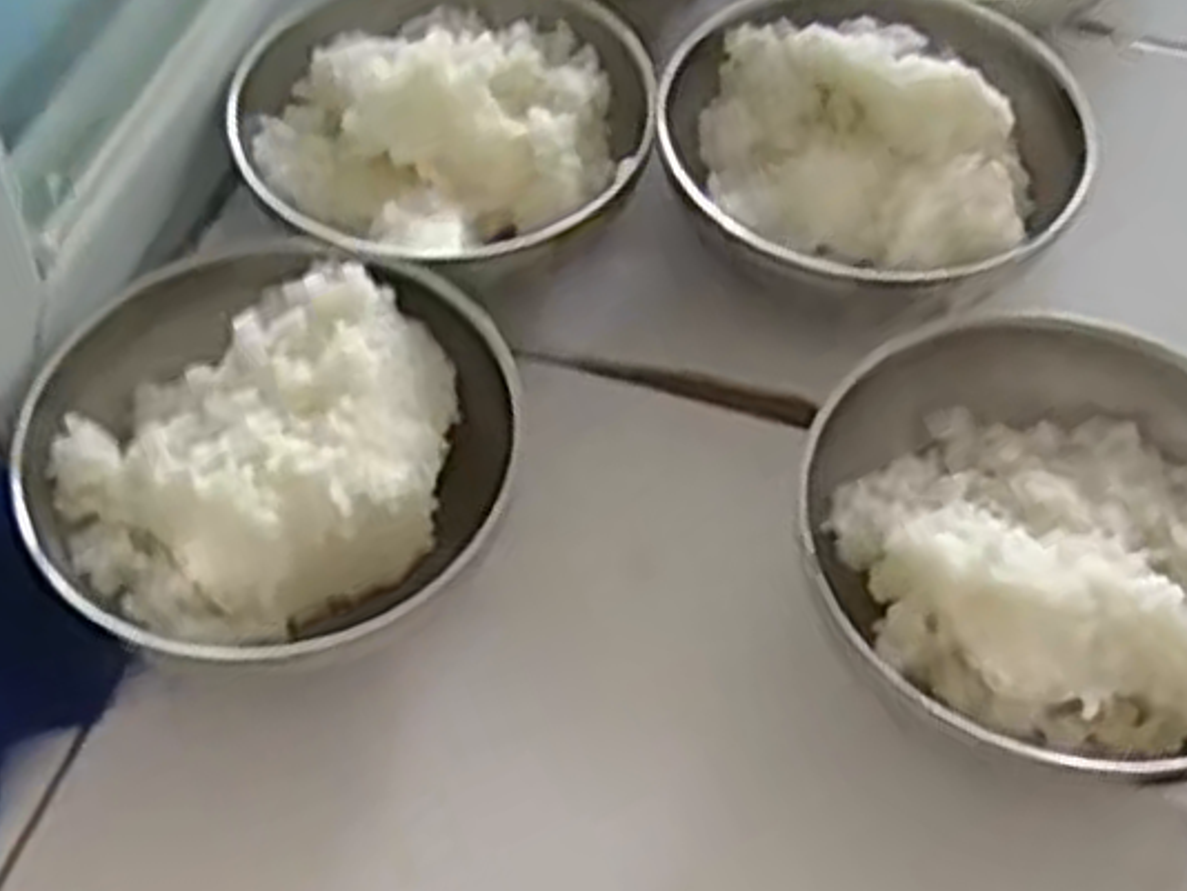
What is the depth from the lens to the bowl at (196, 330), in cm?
52.0
